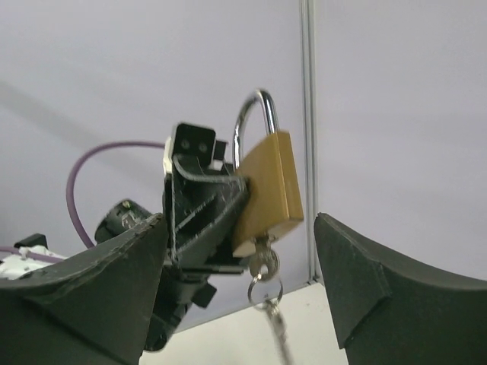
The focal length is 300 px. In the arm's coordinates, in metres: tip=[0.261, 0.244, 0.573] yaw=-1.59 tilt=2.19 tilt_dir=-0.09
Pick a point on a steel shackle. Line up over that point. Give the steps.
Steel shackle: at (261, 96)
Where the gripper would land: (246, 268)
Gap right in the picture ~ 0.017 m
Gap up in the picture ~ 0.048 m
Picture right, in the arm's axes = (cos(yaw), sin(yaw)) = (cos(-1.59), sin(-1.59)) = (-0.019, -1.000)
Picture up, in the arm's axes = (-sin(yaw), cos(yaw)) = (1.000, -0.019)
Move = gap right * picture right + gap up * picture up = 0.017 * (-0.019, -1.000) + 0.048 * (1.000, -0.019) = (0.048, -0.018) m
Goal = tip + move = (0.261, 0.244) + (0.048, -0.018) = (0.309, 0.226) m
Distance to move = sqrt(0.048**2 + (-0.018)**2) = 0.051 m
Already lined up (within 0.02 m)? 0.051 >= 0.02, so no
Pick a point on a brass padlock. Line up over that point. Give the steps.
Brass padlock: at (272, 213)
Where the gripper would land: (246, 268)
Gap right in the picture ~ 0.015 m
Gap up in the picture ~ -0.006 m (measured in the arm's xy plane; from this camera angle, the point appears above the landing spot)
Picture right, in the arm's axes = (cos(yaw), sin(yaw)) = (cos(-1.59), sin(-1.59)) = (-0.019, -1.000)
Picture up, in the arm's axes = (-sin(yaw), cos(yaw)) = (1.000, -0.019)
Move = gap right * picture right + gap up * picture up = 0.015 * (-0.019, -1.000) + (-0.006) * (1.000, -0.019) = (-0.006, -0.015) m
Goal = tip + move = (0.261, 0.244) + (-0.006, -0.015) = (0.255, 0.229) m
Distance to move = sqrt((-0.006)**2 + (-0.015)**2) = 0.016 m
Already lined up (within 0.02 m)? 0.016 < 0.02, so yes
